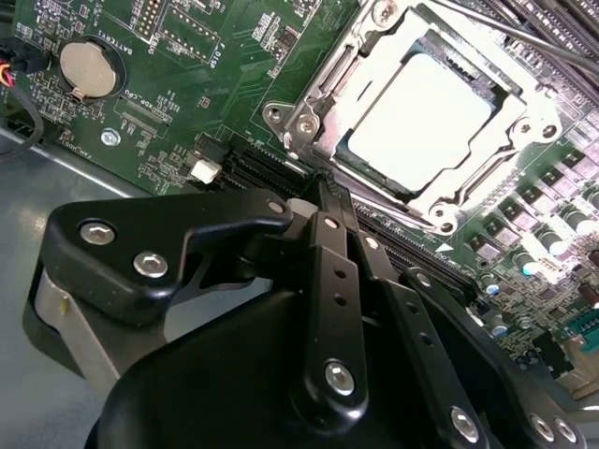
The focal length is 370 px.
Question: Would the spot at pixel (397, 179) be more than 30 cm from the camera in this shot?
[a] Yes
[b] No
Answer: b

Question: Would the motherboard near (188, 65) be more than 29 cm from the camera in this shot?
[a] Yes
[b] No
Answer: b

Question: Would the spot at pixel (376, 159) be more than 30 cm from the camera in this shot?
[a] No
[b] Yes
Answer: a

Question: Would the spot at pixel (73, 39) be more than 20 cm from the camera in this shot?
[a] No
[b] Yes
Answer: a

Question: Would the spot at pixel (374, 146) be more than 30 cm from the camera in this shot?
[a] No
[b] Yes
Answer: a

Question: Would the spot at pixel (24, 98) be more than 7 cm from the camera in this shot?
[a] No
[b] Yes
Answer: b

